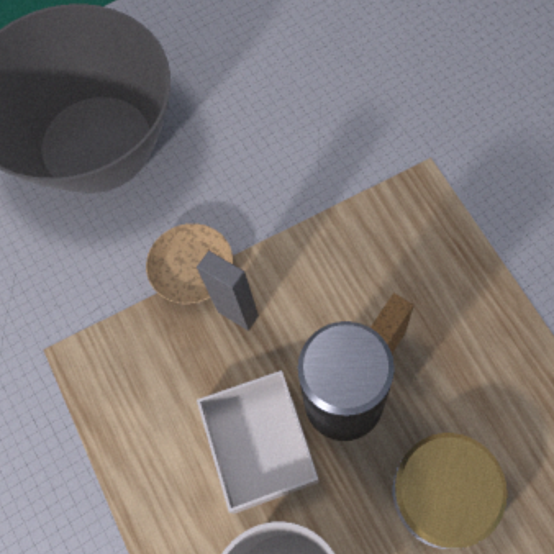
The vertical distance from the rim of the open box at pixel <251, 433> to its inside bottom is 2 centimeters.
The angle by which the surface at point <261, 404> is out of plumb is 90 degrees.
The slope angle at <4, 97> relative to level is 68 degrees.
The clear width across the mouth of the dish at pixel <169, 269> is 7 centimeters.
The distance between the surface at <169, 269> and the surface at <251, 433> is 16 centimeters.
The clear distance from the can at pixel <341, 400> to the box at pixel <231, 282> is 7 centimeters.
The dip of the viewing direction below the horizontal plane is 68 degrees.
